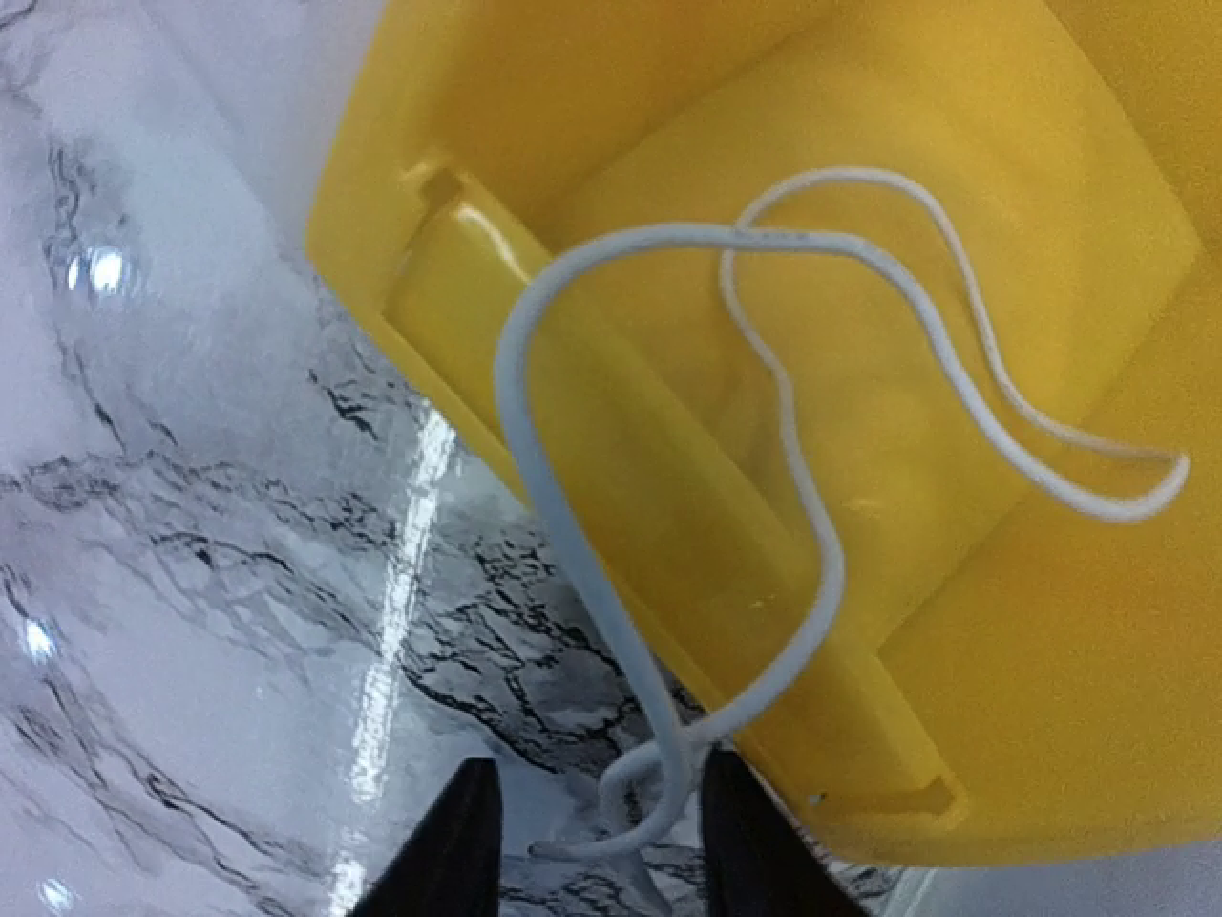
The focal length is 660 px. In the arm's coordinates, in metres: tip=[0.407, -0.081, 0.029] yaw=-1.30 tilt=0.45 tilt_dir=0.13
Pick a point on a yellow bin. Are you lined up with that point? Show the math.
Yellow bin: at (1007, 702)
Going straight down, the gripper lands at: (595, 740)
Error right in the image: about 0.055 m
Error up in the image: about 0.017 m
Image right, in the arm's axes = (cos(yaw), sin(yaw)) = (cos(-1.30), sin(-1.30)) = (0.267, -0.964)
Image up, in the arm's axes = (-sin(yaw), cos(yaw)) = (0.964, 0.267)
Move = error right * image right + error up * image up = 0.055 * (0.267, -0.964) + 0.017 * (0.964, 0.267) = (0.031, -0.048) m
New position = tip + move = (0.407, -0.081) + (0.031, -0.048) = (0.438, -0.129) m
Length of the move = sqrt(0.031^2 + (-0.048)^2) = 0.057 m
Lined up (within 0.02 m)? 0.057 >= 0.02, so no
